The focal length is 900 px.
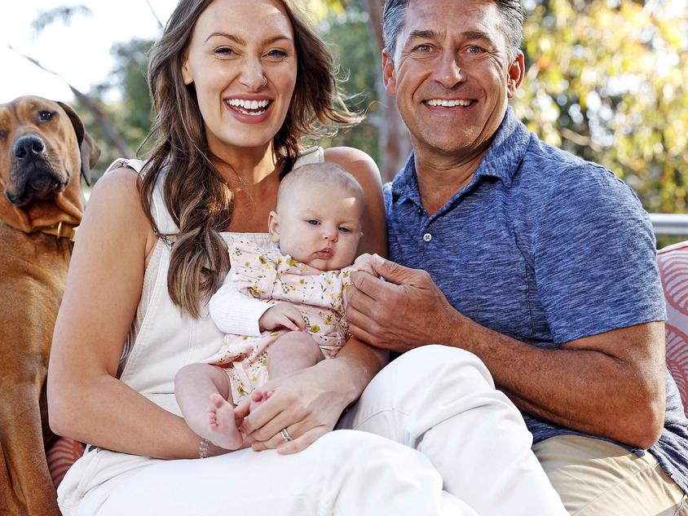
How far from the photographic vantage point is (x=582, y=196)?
7.08ft

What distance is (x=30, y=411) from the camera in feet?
8.15

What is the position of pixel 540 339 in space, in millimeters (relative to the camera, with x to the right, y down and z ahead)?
(495, 205, 2287)

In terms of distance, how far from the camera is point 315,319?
2194mm

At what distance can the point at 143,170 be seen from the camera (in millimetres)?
2296

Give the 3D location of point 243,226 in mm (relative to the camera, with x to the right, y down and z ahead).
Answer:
(-271, -85, 2400)

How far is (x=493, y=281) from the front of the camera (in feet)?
7.54

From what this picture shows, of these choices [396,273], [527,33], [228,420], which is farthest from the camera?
[527,33]

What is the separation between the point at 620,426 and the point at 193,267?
1059mm

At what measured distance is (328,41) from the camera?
2.69 metres

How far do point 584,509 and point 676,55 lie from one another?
500 centimetres

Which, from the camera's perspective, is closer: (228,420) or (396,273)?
(228,420)

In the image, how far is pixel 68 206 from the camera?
9.55 ft

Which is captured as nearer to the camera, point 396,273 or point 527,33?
point 396,273

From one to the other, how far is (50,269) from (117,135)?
14.6 ft

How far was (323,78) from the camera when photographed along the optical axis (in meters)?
2.58

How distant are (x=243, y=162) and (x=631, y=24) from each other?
4490mm

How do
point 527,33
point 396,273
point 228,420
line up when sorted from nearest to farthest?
point 228,420 < point 396,273 < point 527,33

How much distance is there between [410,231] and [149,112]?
24.6 feet

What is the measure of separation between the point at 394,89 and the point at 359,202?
473 millimetres

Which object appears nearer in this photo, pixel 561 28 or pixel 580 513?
pixel 580 513

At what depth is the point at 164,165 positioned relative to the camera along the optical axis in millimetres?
2351

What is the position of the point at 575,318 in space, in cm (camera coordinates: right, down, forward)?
(54, 14, 212)
